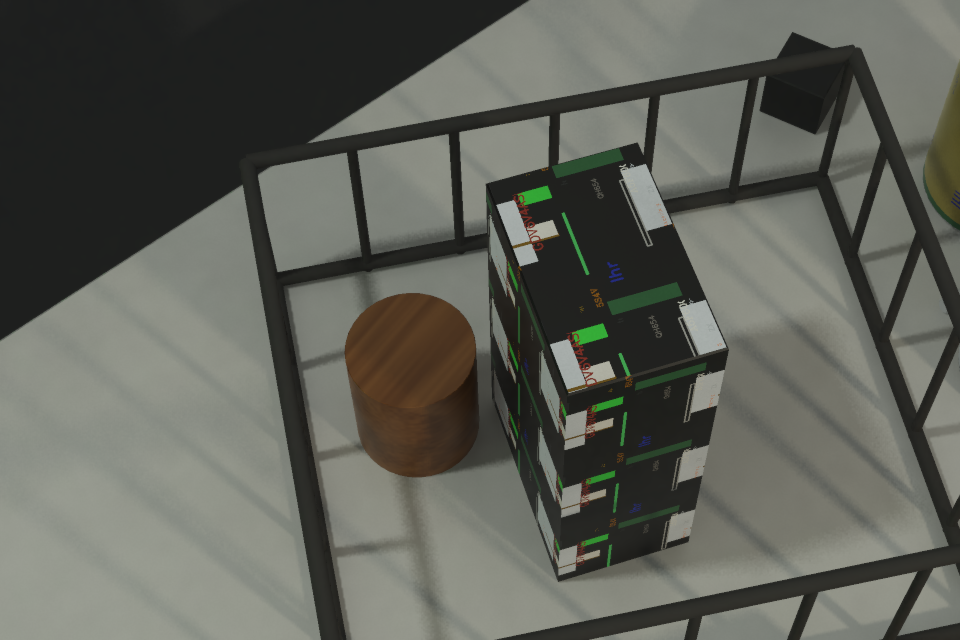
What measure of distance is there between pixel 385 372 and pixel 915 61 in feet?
1.174

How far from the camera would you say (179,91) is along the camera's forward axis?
108.5cm

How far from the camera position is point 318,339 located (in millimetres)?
869

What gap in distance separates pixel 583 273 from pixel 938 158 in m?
0.281

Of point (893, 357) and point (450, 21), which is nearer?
point (893, 357)

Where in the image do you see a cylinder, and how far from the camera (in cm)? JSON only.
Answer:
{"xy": [414, 384], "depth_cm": 77.5}

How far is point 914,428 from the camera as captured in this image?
0.827m

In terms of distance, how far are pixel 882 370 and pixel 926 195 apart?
0.106 m

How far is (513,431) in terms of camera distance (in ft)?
2.655

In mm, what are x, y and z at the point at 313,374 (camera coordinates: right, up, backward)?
(-80, -26, -860)

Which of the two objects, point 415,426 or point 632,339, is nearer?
point 632,339

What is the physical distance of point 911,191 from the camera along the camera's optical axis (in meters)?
0.774

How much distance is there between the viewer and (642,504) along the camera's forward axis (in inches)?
29.76

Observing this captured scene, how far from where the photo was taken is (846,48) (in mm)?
813

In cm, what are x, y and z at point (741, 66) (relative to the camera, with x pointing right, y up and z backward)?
(11.9, 11.5, -80.9)

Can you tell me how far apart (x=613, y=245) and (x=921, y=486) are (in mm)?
238

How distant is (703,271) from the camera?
0.884 meters

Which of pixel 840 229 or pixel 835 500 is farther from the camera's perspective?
pixel 840 229
